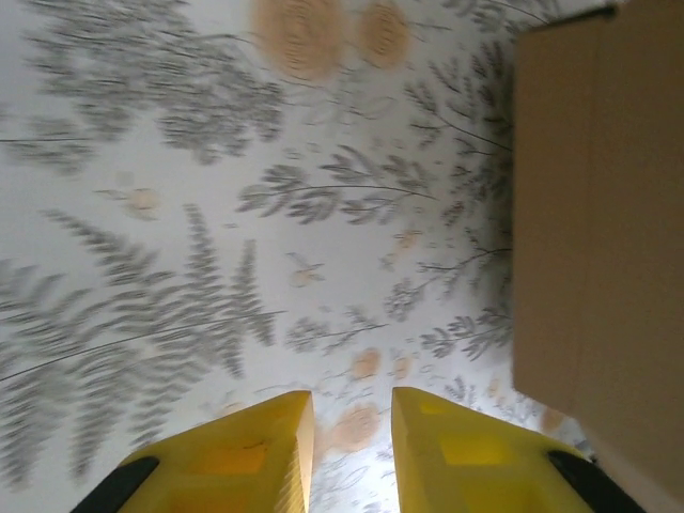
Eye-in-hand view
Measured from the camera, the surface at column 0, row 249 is 127mm away.
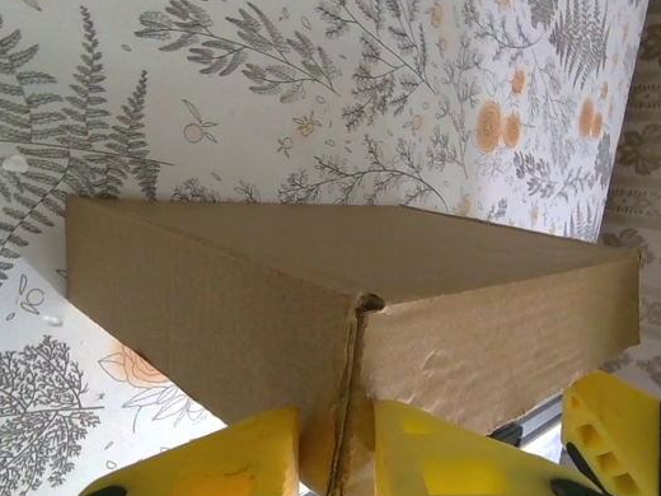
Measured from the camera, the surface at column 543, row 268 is 150mm away.
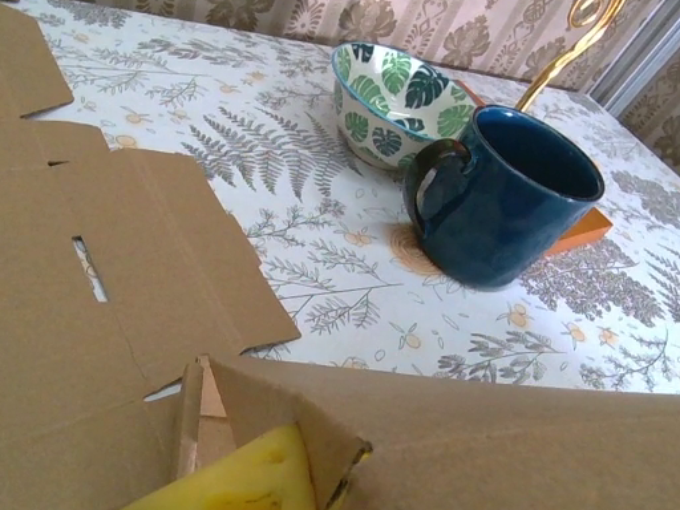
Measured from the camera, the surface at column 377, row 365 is 266mm away.
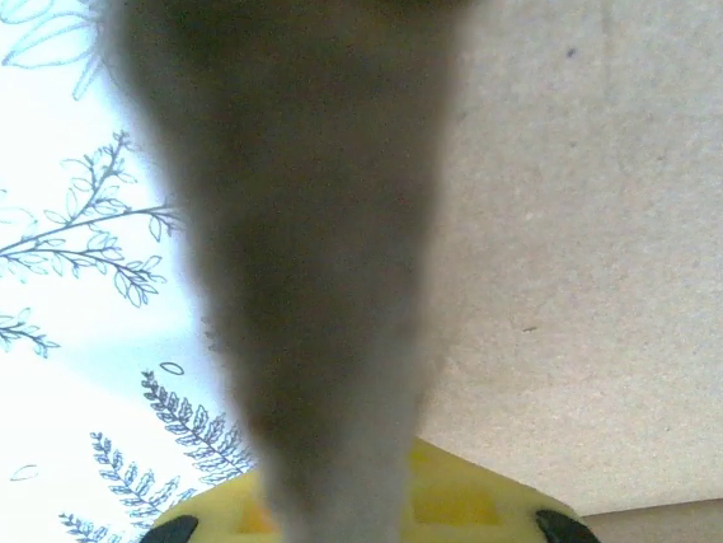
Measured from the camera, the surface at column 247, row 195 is 102mm away.
